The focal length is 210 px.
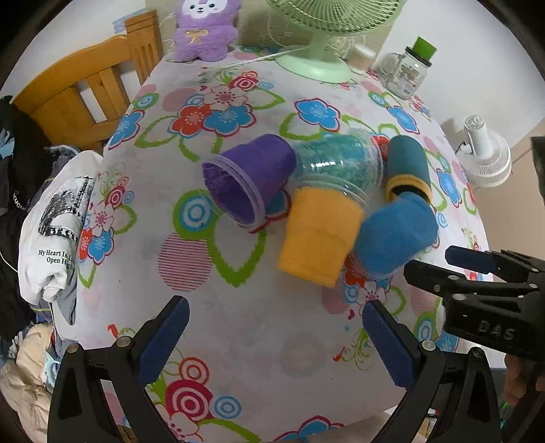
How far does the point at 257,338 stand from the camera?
0.587 ft

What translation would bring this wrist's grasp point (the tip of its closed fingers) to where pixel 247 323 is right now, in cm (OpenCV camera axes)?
(-2.5, 4.5, 5.2)

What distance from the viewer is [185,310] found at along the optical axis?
0.346 feet

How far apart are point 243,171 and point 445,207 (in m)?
0.34

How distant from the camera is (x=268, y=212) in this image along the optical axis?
0.714ft

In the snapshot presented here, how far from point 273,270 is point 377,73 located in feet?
1.99

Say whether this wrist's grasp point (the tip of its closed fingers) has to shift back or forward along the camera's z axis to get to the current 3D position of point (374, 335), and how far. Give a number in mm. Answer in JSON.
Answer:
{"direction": "back", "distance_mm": 38}

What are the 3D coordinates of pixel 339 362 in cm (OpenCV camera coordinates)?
(6.7, 12.9, 18.0)

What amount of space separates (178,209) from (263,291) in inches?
4.85

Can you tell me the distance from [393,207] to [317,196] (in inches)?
2.66

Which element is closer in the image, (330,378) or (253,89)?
(330,378)

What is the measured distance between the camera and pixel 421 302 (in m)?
0.21

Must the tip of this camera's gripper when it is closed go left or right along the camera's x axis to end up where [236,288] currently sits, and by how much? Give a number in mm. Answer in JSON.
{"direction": "left", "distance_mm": 35}

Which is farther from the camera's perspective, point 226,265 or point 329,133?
point 329,133

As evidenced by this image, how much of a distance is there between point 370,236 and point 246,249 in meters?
0.12

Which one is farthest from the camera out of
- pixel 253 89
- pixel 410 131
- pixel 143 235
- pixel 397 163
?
pixel 410 131

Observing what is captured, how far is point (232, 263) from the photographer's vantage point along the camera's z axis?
0.20 meters

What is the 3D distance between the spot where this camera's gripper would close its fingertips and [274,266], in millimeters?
72

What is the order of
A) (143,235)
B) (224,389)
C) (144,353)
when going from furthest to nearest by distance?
(143,235) > (224,389) > (144,353)

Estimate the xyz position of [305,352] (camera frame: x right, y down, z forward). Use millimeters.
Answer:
(30, 112, 180)

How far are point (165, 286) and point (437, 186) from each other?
433 millimetres

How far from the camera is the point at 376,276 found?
204 millimetres

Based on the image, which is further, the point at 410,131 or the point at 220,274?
the point at 410,131

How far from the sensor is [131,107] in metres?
0.24

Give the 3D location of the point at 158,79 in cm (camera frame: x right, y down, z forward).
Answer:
(-22.5, -30.8, 27.2)

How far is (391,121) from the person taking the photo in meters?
0.32

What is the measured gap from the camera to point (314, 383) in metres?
0.17
